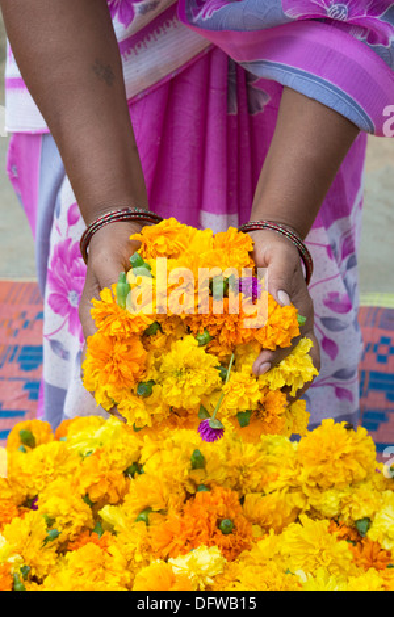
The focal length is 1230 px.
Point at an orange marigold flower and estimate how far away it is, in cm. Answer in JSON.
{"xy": [205, 527], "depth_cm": 91.7}
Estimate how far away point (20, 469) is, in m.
1.004
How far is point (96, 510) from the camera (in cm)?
100.1
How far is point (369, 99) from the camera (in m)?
0.972
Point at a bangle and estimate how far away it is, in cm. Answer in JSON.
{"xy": [114, 219], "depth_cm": 94.0}
